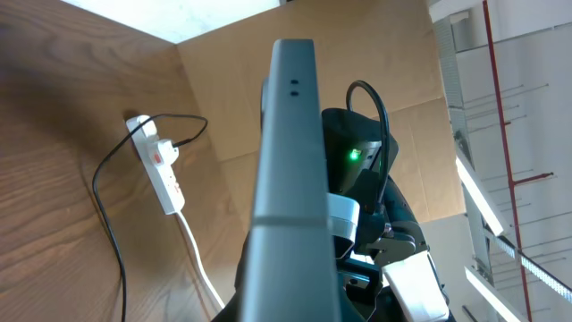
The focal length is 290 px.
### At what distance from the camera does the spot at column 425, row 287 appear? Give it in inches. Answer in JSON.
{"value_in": 13.2}

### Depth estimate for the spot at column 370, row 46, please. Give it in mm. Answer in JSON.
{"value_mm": 890}

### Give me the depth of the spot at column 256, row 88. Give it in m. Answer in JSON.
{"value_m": 0.955}

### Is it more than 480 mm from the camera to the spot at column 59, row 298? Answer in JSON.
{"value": false}

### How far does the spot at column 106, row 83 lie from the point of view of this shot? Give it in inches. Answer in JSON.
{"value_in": 20.9}

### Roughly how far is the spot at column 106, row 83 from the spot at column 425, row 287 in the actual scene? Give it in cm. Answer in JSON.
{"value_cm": 60.5}

